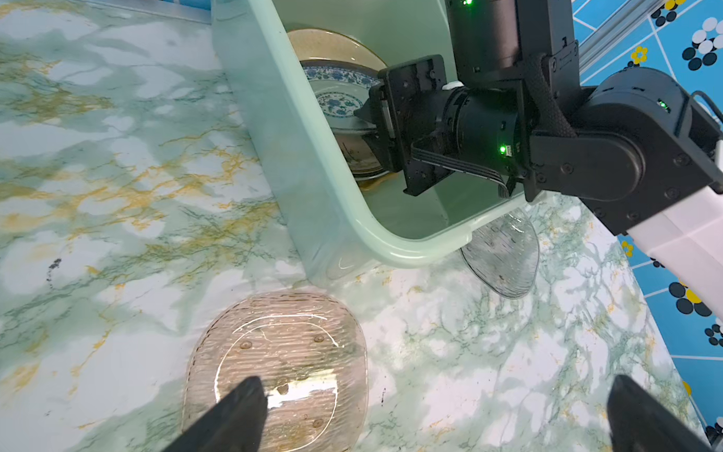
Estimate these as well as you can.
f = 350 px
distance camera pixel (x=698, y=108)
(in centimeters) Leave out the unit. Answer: 15.6
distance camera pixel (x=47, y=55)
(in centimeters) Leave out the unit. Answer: 37.0
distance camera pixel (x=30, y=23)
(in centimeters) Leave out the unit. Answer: 37.3
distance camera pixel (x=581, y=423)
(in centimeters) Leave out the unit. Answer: 43.7
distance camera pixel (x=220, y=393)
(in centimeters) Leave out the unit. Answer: 32.9
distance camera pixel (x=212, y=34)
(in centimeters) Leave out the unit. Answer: 43.7
